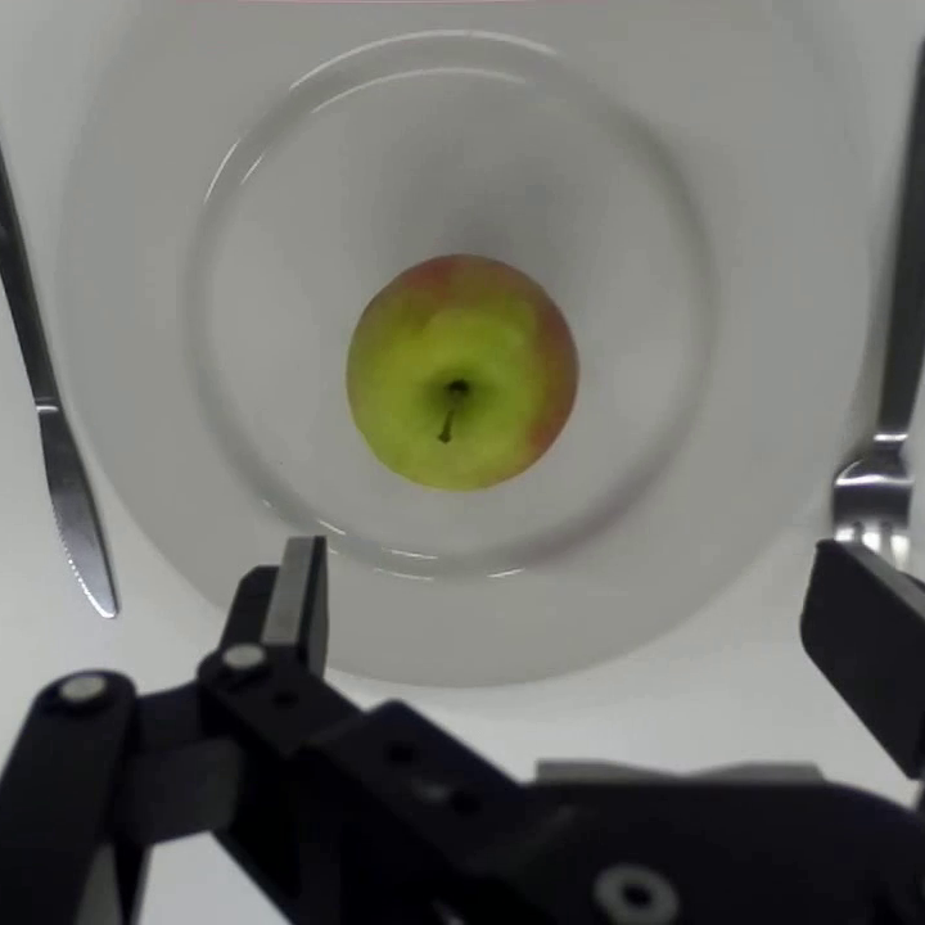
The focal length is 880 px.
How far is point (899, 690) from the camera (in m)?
0.129
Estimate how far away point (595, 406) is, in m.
0.295
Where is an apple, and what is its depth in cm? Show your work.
Position in the image: (461, 361)
Edge pixels: (461, 255), (461, 490)
Span in the image = 490 − 255 = 235 px
Physical span ≈ 6.5 cm
Distance from the camera = focal length × physical span / span in the image = 880 × 6.5 / 235 = 24.3 cm
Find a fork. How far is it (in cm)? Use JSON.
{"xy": [872, 486], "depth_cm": 29.6}
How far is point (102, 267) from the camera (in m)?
0.293
